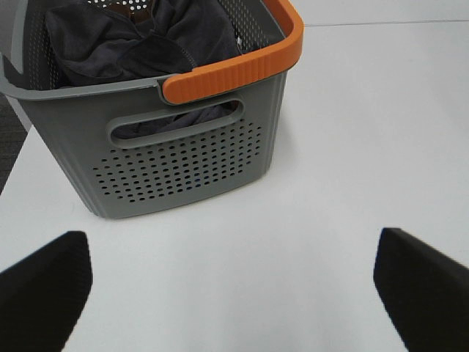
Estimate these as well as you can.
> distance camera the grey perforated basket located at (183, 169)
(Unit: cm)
36.8
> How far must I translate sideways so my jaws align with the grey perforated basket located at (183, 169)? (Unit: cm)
left by 4.7
